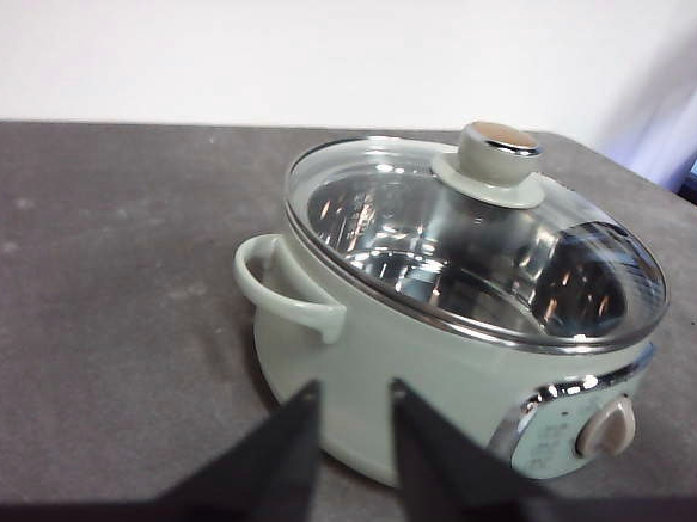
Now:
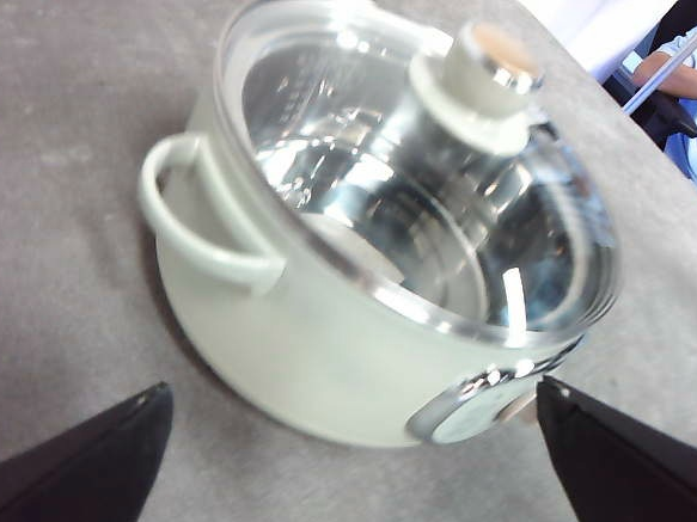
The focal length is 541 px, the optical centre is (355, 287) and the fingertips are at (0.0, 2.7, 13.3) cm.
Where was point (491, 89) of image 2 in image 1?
[498, 158]
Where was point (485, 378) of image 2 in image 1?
[543, 393]
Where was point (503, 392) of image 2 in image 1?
[567, 409]
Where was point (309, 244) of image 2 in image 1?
[365, 290]
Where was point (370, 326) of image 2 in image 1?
[424, 346]
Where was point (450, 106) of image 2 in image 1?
[471, 184]
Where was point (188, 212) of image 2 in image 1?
[273, 287]
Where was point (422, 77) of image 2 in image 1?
[443, 168]
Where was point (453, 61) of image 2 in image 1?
[463, 149]
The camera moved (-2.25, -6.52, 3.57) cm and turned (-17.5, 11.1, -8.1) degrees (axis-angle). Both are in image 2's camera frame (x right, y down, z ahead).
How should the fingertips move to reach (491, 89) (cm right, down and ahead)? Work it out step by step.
Same point in image 1: (498, 158)
Lens distortion: small
Corrected for the turn = (498, 158) rotated by (17.5, -11.1, 8.1) degrees = (431, -11)
Parallax in y = -11 − 89 = -100 px
Pixels from centre = -11 − 287 = -298 px
Depth = (focal length × move down − pixels from centre × move ahead) ÷ parallax = (541 × (-6.52) − (-298) × 3.57) ÷ (-100) = (-3527.32 − (-1063.86)) ÷ (-100) = -2463.46 ÷ (-100) = 24.6 cm
Right of the camera = (x − centre x) × depth ÷ focal length = (491 − 355) × 24.6 ÷ 541 = 6.2 cm
Down from the camera = (y − centre y) × depth ÷ focal length = (89 − 287) × 24.6 ÷ 541 = -9.0 cm
From the fingertips = (right, down, depth) − fingertips = (6.2, -9.0, 24.6) − (0.0, 2.7, 13.3) = (6.2, -11.7, 11.3) cm
If I closed now, would that point be between the fingertips? no
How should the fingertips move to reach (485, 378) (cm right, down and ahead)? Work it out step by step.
Same point in image 1: (543, 393)
Lens distortion: small
Corrected for the turn = (543, 393) rotated by (17.5, -11.1, 8.1) degrees = (425, 242)
Parallax in y = 242 − 378 = -136 px
Pixels from centre = 242 − 287 = -45 px
Depth = (focal length × move down − pixels from centre × move ahead) ÷ parallax = (541 × (-6.52) − (-45) × 3.57) ÷ (-136) = (-3527.32 − (-160.65)) ÷ (-136) = -3366.67 ÷ (-136) = 24.8 cm
Right of the camera = (x − centre x) × depth ÷ focal length = (485 − 355) × 24.8 ÷ 541 = 6.0 cm
Down from the camera = (y − centre y) × depth ÷ focal length = (378 − 287) × 24.8 ÷ 541 = 4.2 cm
From the fingertips = (right, down, depth) − fingertips = (6.0, 4.2, 24.8) − (0.0, 2.7, 13.3) = (6.0, 1.5, 11.5) cm
If I closed now, would that point be between the fingertips? no
